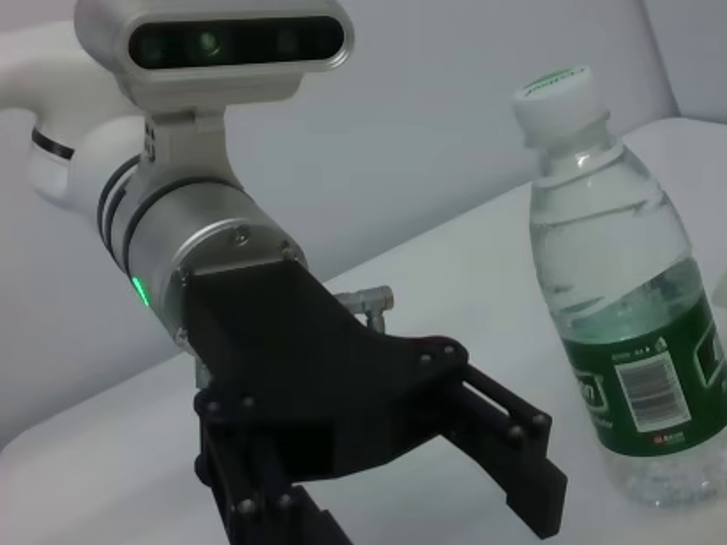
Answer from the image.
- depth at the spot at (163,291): 36.3 centimeters
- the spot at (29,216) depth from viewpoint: 81.4 centimeters
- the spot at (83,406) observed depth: 80.9 centimeters
